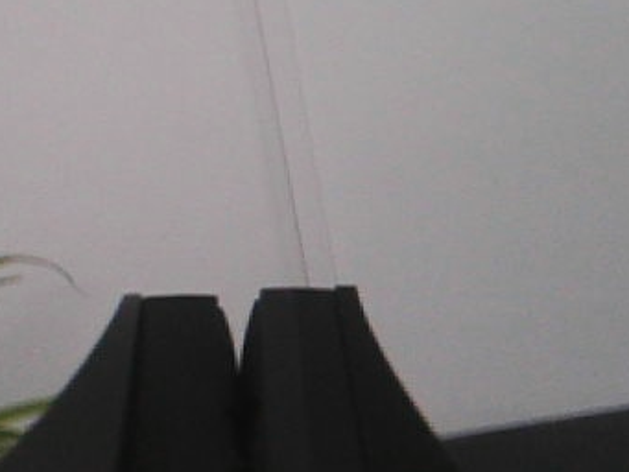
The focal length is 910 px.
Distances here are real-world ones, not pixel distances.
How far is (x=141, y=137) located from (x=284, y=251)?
0.556 feet

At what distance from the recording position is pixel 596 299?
34.94 inches

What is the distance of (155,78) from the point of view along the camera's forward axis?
31.57 inches

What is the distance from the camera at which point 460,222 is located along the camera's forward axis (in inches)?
33.80

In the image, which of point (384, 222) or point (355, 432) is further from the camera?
point (384, 222)

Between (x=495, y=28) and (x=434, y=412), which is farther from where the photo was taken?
(x=434, y=412)

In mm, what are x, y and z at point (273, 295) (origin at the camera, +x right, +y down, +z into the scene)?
(-5, 7, 110)

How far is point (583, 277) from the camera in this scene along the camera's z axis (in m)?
0.881

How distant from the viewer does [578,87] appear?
84.0 cm

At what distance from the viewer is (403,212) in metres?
0.851

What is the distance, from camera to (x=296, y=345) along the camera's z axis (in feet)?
0.336

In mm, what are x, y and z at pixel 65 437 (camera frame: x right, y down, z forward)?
(-24, 19, 87)

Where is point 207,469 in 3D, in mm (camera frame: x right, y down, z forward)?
(-10, 22, 89)

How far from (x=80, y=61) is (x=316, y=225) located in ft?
0.861

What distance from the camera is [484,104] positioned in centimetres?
83.6

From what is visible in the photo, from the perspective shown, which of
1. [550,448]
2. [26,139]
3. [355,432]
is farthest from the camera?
[550,448]

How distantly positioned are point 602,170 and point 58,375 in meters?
0.536

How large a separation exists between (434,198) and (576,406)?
242mm

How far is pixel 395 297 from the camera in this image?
87.0 centimetres

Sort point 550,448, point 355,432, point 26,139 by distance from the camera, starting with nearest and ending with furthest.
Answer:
point 355,432, point 26,139, point 550,448

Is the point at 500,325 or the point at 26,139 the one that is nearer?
the point at 26,139

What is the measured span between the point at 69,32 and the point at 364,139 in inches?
11.19

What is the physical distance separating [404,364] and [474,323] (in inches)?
2.97
